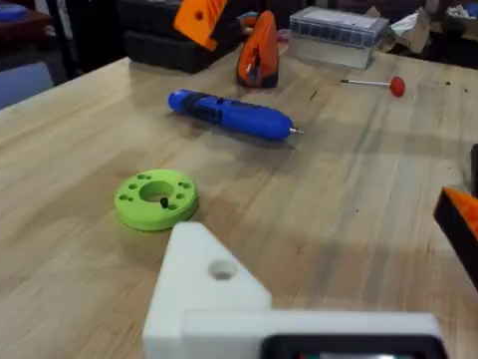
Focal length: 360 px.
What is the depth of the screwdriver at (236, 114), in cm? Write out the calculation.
Physical size ≈ 21.8 cm
Endpoints: (169, 96), (302, 132)
Size in the image = sqrt((302 - 169)^2 + (132 - 96)^2) = 138 px
Depth = focal length * physical size / size in the image = 360 * 21.8 / 138 = 56.9 cm
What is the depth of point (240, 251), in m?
0.370
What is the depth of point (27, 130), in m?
0.531
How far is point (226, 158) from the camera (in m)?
0.501
